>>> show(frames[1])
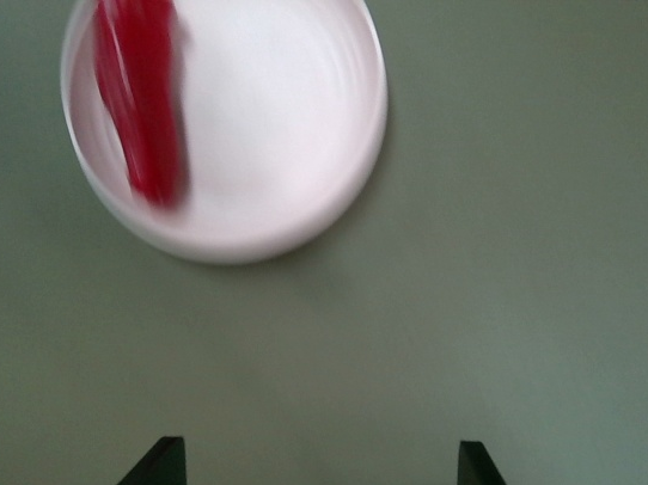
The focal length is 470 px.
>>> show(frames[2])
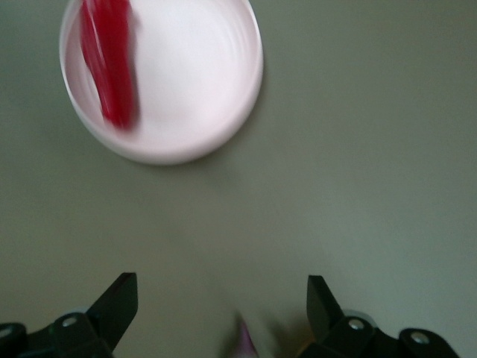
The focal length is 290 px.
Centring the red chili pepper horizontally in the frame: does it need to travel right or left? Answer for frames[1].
right
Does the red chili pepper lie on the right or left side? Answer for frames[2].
left
